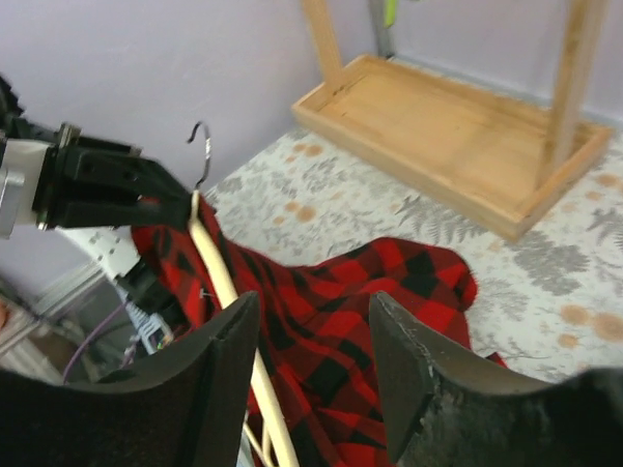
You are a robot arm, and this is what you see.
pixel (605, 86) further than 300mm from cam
yes
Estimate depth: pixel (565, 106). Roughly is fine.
497mm
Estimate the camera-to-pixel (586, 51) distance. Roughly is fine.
457mm
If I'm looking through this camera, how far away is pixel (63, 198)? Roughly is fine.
292mm
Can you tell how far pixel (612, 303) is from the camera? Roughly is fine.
509mm
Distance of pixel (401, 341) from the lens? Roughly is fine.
91mm
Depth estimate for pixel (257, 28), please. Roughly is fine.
838mm
